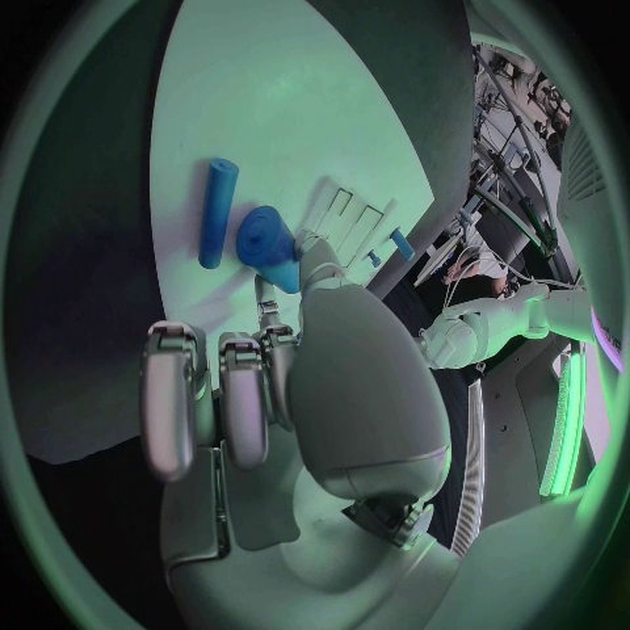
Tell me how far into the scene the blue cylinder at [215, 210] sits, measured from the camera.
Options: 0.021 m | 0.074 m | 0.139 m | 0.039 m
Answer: 0.074 m
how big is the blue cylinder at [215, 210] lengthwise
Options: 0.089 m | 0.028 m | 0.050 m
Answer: 0.050 m
